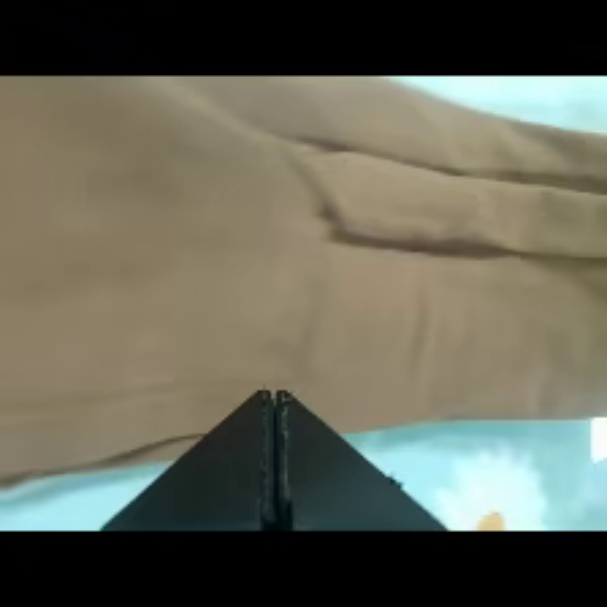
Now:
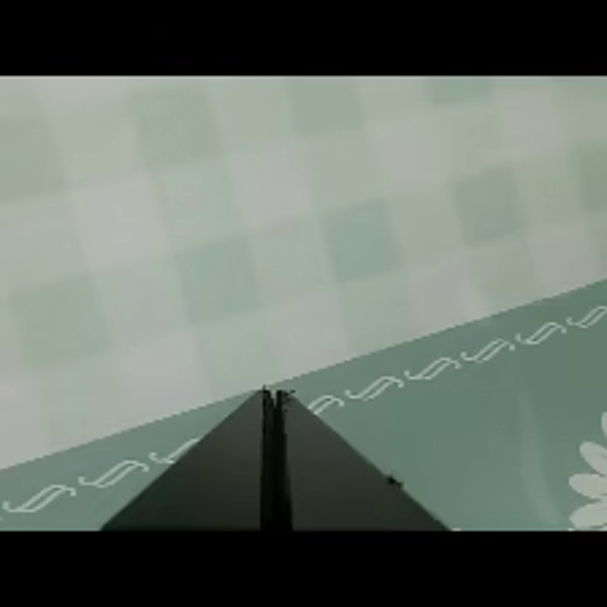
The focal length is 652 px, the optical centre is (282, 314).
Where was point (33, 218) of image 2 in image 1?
out of view
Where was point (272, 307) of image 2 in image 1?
[166, 304]
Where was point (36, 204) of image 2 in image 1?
out of view
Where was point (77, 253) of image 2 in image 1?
out of view
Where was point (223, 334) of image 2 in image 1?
[100, 330]
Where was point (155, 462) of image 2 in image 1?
out of view
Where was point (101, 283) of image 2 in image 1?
out of view
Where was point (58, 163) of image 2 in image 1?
out of view
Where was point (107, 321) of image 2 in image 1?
out of view
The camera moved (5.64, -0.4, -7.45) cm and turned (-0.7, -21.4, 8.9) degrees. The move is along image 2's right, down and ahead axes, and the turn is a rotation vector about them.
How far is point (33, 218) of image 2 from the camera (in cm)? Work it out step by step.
Same point in image 1: out of view, so can't triangulate
Depth ≈ 30.7 cm
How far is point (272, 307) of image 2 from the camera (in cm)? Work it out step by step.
Same point in image 1: (166, 304)
Lens distortion: small
Without the rotation = (166, 304) rotated by (0.7, 21.4, -8.9) degrees = (411, 295)
Shift in x = 411 − 272 = 139 px
Pixels from centre = 411 − 282 = 129 px
Depth = (focal length × move right − pixels from centre × move ahead) ÷ shift = (652 × 5.64 − 129 × (-7.45)) ÷ 139 = (3677.28 − (-961.05)) ÷ 139 = 4638.33 ÷ 139 = 33.4 cm
